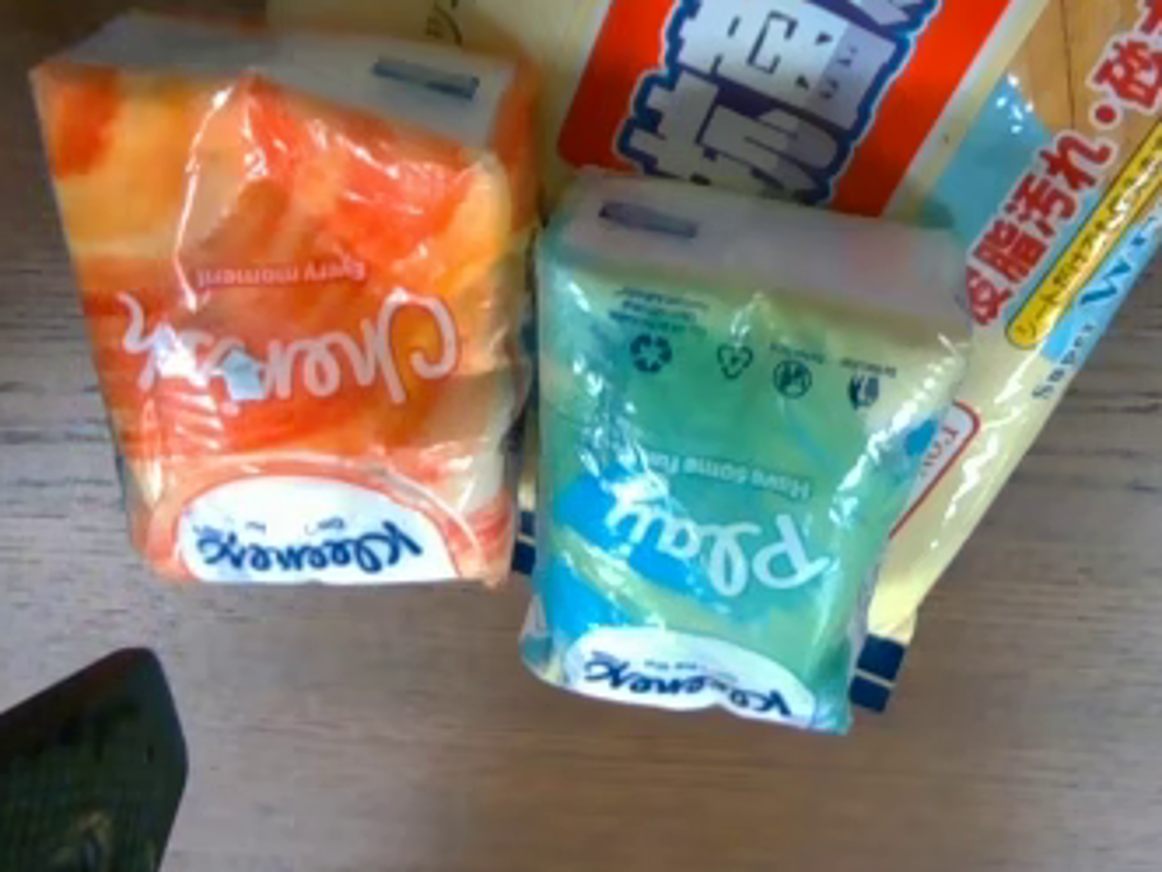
[request] the packet located at [288, 166] broader than 9 cm
(yes/no)
[reply] no
